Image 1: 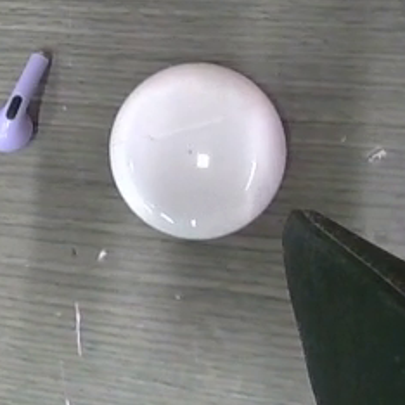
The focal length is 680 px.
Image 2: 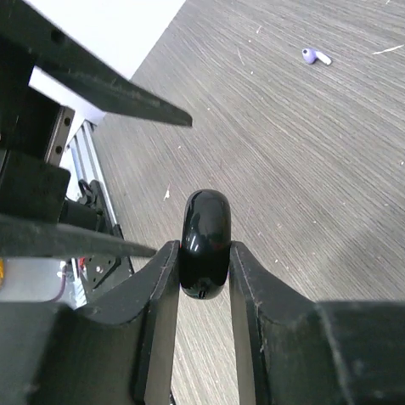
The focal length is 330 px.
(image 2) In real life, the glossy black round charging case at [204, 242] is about 46 mm long.
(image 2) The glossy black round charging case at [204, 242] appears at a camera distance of 130 mm.
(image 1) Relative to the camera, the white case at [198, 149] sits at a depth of 185 mm.
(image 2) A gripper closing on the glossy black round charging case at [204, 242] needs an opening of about 20 mm.
